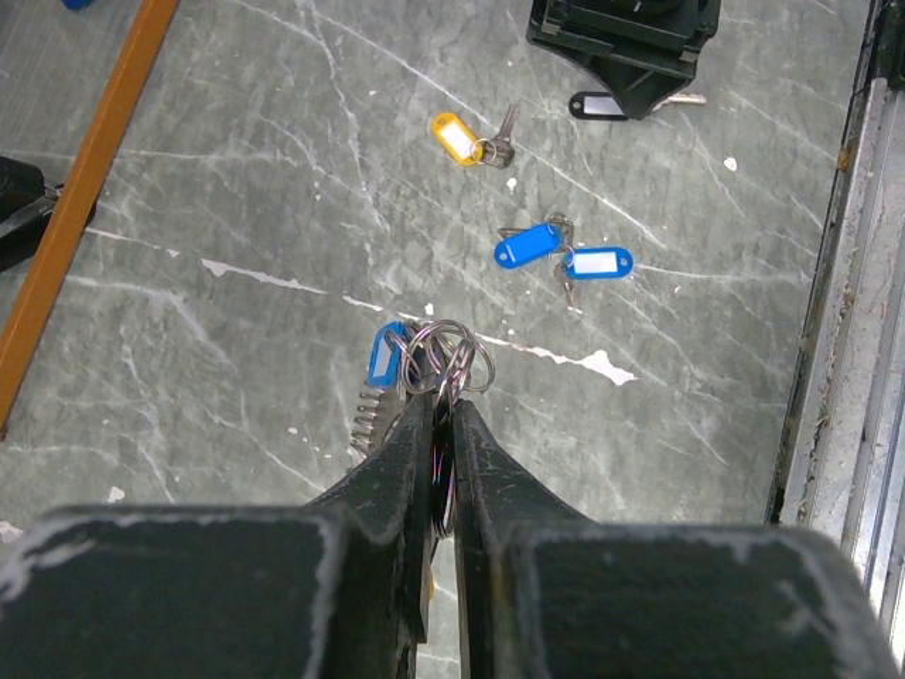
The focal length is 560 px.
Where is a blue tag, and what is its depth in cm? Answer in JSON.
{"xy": [542, 239], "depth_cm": 39.3}
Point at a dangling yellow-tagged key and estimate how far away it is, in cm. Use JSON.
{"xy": [447, 126], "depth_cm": 41.6}
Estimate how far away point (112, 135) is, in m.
0.42
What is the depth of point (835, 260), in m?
0.39
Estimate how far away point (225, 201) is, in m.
0.42
